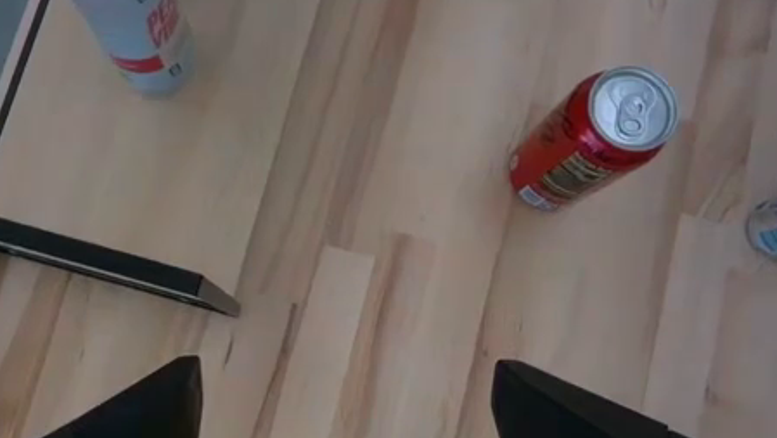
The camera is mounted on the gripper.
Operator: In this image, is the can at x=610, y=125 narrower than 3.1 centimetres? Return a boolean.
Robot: False
